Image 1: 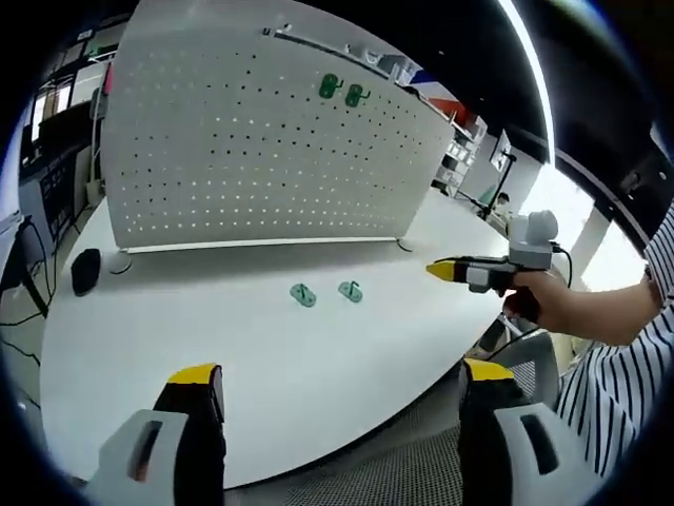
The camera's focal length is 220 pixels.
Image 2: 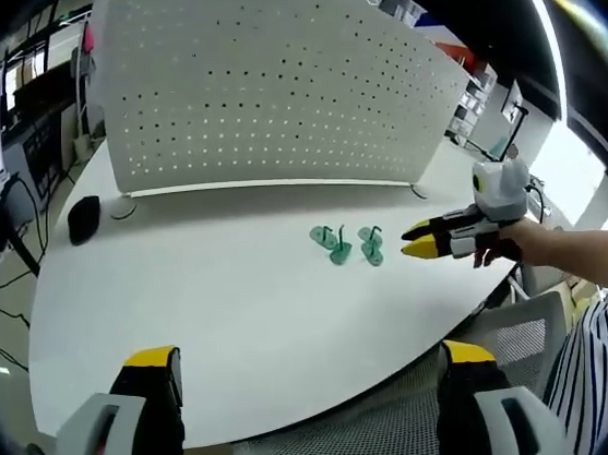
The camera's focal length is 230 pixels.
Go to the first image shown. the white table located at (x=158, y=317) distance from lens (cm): 22.7
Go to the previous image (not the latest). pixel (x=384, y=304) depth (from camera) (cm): 40.8
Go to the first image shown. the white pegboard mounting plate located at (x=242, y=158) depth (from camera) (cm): 29.8
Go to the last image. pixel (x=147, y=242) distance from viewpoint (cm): 27.8
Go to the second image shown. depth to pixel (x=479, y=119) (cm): 352.7
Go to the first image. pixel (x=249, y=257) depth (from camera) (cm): 38.6
